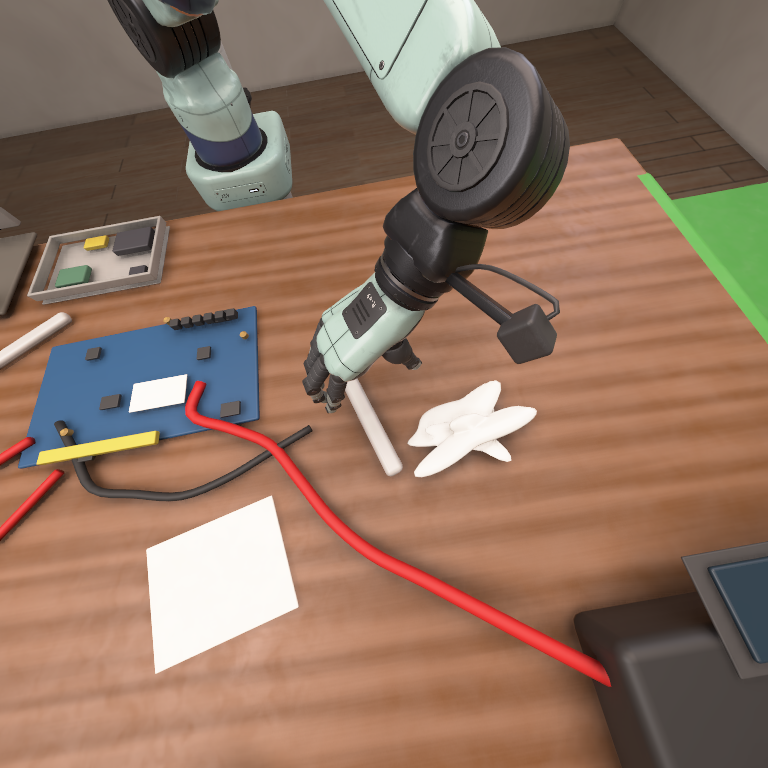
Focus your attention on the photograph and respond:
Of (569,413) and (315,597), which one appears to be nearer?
(315,597)

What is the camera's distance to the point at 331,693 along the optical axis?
0.324 m

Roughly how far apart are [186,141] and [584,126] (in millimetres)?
2696

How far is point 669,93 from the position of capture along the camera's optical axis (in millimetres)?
1869

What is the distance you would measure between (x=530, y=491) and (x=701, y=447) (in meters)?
0.243

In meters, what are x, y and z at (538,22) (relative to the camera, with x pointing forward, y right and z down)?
(2.158, 1.164, -2.723)

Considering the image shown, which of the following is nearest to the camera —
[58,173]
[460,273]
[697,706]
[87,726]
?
[460,273]

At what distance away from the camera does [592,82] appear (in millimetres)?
1974

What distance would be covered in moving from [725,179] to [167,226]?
2.625 meters

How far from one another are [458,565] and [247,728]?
0.292m

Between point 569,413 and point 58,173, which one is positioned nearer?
point 569,413

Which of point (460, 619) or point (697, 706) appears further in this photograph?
point (460, 619)

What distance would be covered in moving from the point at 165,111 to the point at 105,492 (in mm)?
3189

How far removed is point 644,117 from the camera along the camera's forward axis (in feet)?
5.899

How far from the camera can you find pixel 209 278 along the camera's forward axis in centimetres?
56.7

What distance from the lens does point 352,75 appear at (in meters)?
2.230

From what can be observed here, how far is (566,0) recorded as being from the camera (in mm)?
2080

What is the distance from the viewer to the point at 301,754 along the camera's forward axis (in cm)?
30.7

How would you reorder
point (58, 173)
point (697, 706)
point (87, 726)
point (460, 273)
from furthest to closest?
1. point (58, 173)
2. point (87, 726)
3. point (697, 706)
4. point (460, 273)

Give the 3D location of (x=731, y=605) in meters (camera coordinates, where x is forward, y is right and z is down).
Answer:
(0.251, 0.305, 0.194)

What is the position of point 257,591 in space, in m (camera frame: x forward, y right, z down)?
(0.363, -0.160, 0.263)

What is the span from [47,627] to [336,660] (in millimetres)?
377

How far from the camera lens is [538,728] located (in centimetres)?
30.2
